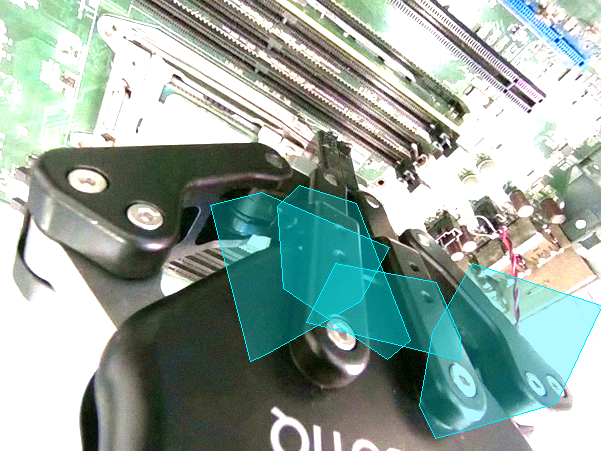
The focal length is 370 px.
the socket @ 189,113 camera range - 15.3 centimeters.
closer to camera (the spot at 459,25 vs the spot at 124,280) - The spot at 124,280.
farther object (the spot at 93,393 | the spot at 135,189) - The spot at 135,189.
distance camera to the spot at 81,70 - 15.2 centimeters.
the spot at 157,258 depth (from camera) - 7.4 centimeters.
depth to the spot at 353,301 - 7.8 centimeters.
